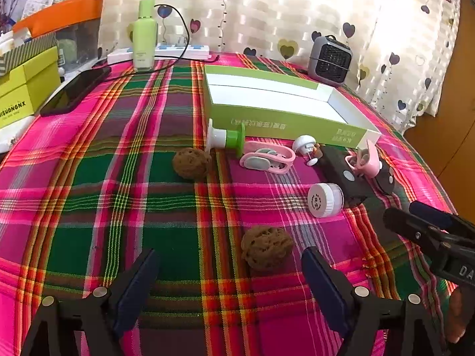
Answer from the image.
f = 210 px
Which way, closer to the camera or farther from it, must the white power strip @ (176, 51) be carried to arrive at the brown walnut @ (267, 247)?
closer

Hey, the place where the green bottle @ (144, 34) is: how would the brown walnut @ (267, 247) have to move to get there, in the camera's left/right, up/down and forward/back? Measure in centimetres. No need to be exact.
left 18, then up 32, then forward 16

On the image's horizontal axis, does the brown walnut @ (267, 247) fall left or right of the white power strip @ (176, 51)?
right

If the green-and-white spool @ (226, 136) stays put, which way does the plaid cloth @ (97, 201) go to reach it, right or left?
right

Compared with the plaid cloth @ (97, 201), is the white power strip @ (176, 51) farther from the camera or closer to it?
farther

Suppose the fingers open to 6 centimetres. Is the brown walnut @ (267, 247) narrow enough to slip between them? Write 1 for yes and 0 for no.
1

